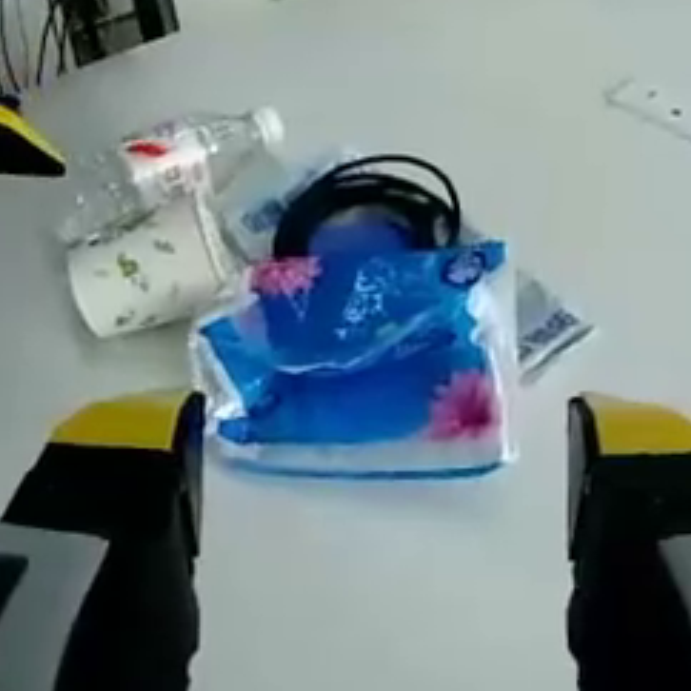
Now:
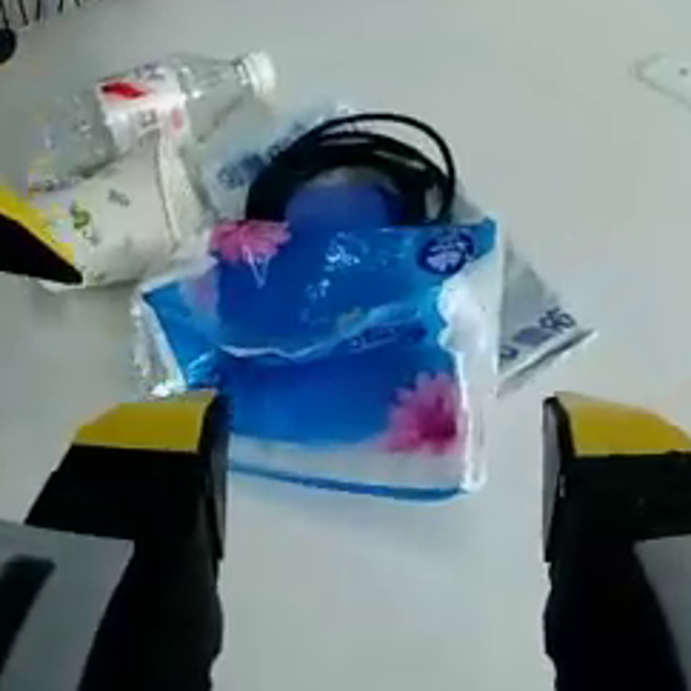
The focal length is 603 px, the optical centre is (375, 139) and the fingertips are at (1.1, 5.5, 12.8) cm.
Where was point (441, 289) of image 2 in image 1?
[467, 295]
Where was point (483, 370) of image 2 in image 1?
[508, 363]
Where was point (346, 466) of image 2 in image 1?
[394, 458]
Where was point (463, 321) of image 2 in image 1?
[490, 320]
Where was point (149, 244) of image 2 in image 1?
[195, 286]
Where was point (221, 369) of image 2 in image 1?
[275, 389]
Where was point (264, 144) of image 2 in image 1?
[280, 191]
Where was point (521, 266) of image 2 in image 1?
[526, 278]
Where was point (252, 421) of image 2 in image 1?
[308, 428]
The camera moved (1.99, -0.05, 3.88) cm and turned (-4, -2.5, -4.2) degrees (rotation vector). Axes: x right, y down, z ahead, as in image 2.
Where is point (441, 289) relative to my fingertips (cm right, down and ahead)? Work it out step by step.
In image 1: (467, 295)
Lens distortion: small
Corrected for the turn = (467, 295) rotated by (4, 2.5, 4.2) degrees = (482, 259)
Disparity in x = 482 − 441 = 41 px
Pixels from centre = 482 − 375 = 107 px
Depth = (focal length × move right − pixels from centre × move ahead) ÷ disparity = (603 × 1.99 − 107 × 3.88) ÷ 41 = (1199.97 − 415.16) ÷ 41 = 784.81 ÷ 41 = 19.1 cm
Right of the camera = (x − centre x) × depth ÷ focal length = (441 − 375) × 19.1 ÷ 603 = 2.1 cm
Down from the camera = (y − centre y) × depth ÷ focal length = (289 − 139) × 19.1 ÷ 603 = 4.8 cm
Offset = (right, down, depth) − fingertips = (2.1, 4.8, 19.1) − (1.1, 5.5, 12.8) = (1.0, -0.7, 6.3) cm
If I closed now, would that point be between the fingertips? no
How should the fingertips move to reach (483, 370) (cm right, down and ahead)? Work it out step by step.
In image 1: (508, 363)
Lens distortion: too large to triangulate
Depth ≈ 18.9 cm
Right of the camera ≈ 3.6 cm
Down from the camera ≈ 7.7 cm
Offset = (right, down, depth) − fingertips = (3.6, 7.7, 18.9) − (1.1, 5.5, 12.8) = (2.5, 2.2, 6.1) cm
If I closed now, would that point be between the fingertips? no
